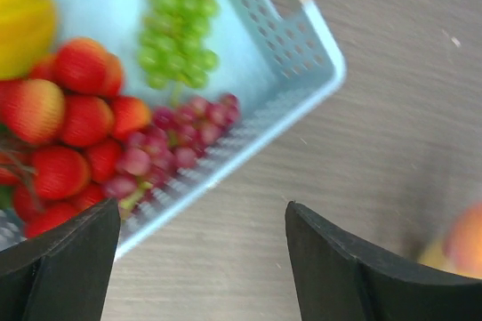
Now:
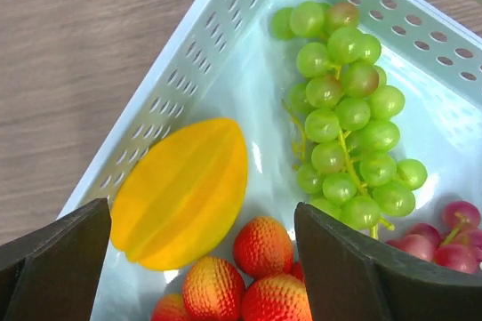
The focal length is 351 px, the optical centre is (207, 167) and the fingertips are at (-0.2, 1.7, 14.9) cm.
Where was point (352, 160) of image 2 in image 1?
[179, 32]
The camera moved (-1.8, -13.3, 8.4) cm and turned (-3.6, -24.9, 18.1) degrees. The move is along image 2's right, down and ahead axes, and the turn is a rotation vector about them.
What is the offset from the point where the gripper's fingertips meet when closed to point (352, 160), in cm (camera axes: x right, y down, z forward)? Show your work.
Match in image 1: (179, 32)
Lens distortion: small
Without the rotation = (179, 32) rotated by (3.6, 24.9, -18.1) degrees = (287, -8)
Shift in y = -8 − 160 = -168 px
Pixels from centre = -8 − 167 = -175 px
Depth = (focal length × move down − pixels from centre × move ahead) ÷ shift = (351 × (-13.3) − (-175) × 8.4) ÷ (-168) = (-4668.3 − (-1470)) ÷ (-168) = -3198.3 ÷ (-168) = 19.0 cm
Right of the camera = (x − centre x) × depth ÷ focal length = (352 − 207) × 19.0 ÷ 351 = 7.8 cm
Down from the camera = (y − centre y) × depth ÷ focal length = (160 − 167) × 19.0 ÷ 351 = -0.4 cm
Offset = (right, down, depth) − fingertips = (7.8, -0.4, 19.0) − (-0.2, 1.7, 14.9) = (8.0, -2.1, 4.1) cm
Between the fingers? no
